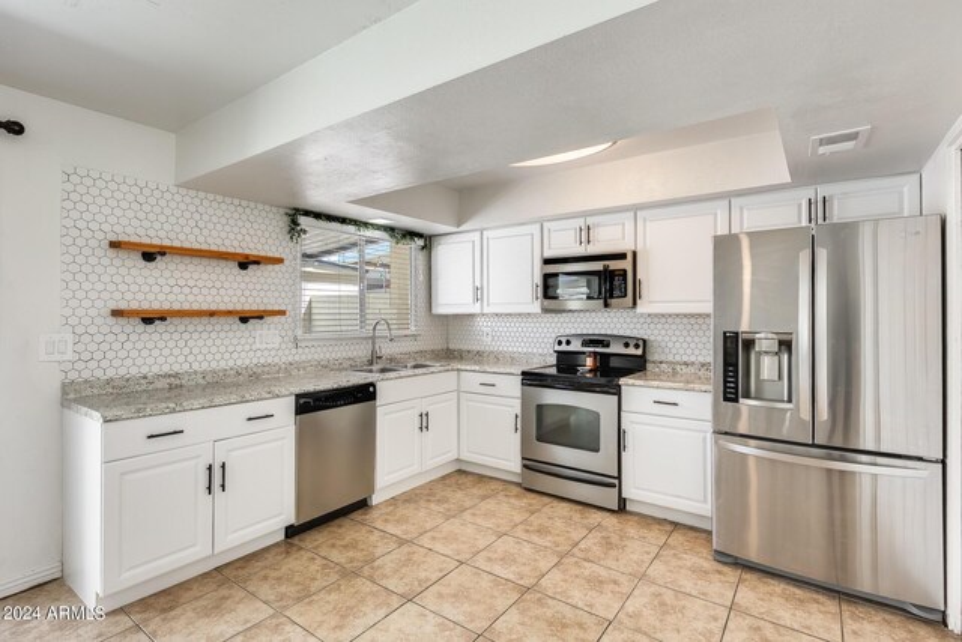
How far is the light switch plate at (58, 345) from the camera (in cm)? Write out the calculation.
Endpoints: (39, 347), (73, 347)
True size ≈ 17.4 cm
Size in the image = 73 − 39 = 34 px
Focal length ≈ 480 px
Depth = focal length × true size / size in the image = 480 × 17.4 / 34 = 245.6 cm
